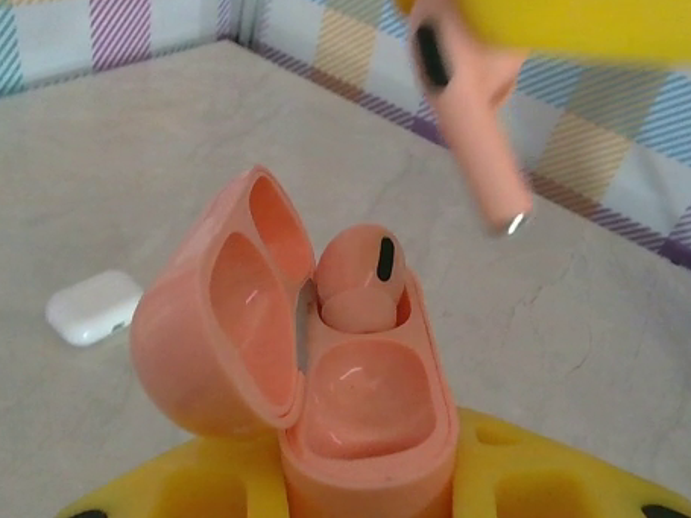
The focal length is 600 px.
So how far away from us is the point at <216, 116> in this picture, in centimeters? Answer: Approximately 65.2 cm
So how far away from us is the point at <322, 246> in this picture, in centimeters? Answer: Approximately 51.9 cm
So how far away from us is the point at <591, 123> in this picture, in centimeters? Answer: Approximately 68.1 cm
So how far away from us is the point at <410, 207> in this picture, in centimeters? Answer: Approximately 59.6 cm
So how far away from us is the point at <421, 453> in this picture, in centimeters? Answer: Approximately 6.6 cm
So how far away from us is the point at <413, 310> in this picture, in centimeters? Answer: Approximately 9.0 cm
How far into the scene is the point at <675, 236>, counting from the camera, in centimeters? Answer: Approximately 68.8 cm
